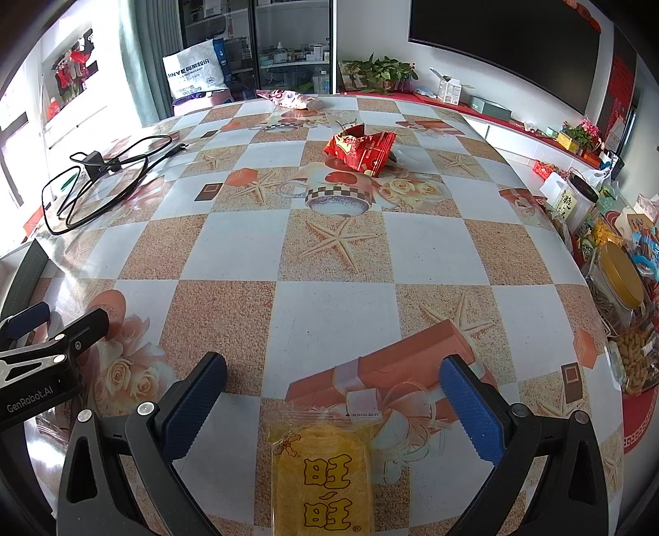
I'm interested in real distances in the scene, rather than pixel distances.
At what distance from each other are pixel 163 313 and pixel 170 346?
23 millimetres

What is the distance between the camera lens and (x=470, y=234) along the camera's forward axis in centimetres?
16.7

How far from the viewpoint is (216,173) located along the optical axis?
8.44 inches

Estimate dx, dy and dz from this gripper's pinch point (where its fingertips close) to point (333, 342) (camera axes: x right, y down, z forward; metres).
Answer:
(0.000, -0.007, -0.008)

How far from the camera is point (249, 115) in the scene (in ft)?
1.06

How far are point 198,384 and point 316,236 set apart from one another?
11.3cm

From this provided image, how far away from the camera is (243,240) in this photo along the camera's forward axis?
0.528 feet

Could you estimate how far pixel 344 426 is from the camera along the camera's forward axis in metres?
0.10

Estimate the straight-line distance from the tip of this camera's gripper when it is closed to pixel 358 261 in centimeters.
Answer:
5.5

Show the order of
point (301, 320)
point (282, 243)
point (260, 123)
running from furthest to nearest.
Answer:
point (260, 123) > point (282, 243) > point (301, 320)

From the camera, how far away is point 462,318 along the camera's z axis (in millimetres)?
128

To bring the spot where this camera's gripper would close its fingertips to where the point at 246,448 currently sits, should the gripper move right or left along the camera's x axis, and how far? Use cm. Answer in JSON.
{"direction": "left", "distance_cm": 3.8}

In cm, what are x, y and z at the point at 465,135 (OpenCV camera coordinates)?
(19.5, -21.4, 29.0)

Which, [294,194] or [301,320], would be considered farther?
[294,194]

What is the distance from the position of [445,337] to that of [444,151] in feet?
0.76

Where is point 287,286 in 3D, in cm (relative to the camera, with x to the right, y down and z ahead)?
(-2.5, 0.2, 14.0)

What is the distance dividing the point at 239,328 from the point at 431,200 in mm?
170

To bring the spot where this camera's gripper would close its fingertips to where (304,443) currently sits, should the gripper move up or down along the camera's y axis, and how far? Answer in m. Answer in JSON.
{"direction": "down", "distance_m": 0.026}

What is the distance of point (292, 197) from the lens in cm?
18.7

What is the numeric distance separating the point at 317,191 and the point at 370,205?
44 millimetres

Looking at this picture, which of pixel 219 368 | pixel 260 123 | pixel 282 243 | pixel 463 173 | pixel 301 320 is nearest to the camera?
pixel 219 368

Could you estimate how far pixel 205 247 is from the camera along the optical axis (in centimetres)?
15.8

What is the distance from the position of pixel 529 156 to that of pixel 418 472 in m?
2.54

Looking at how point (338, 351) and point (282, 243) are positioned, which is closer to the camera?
point (338, 351)

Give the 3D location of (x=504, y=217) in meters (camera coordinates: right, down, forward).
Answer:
(0.153, -0.056, 0.182)

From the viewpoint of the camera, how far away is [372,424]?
98 mm

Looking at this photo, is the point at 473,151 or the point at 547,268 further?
the point at 473,151
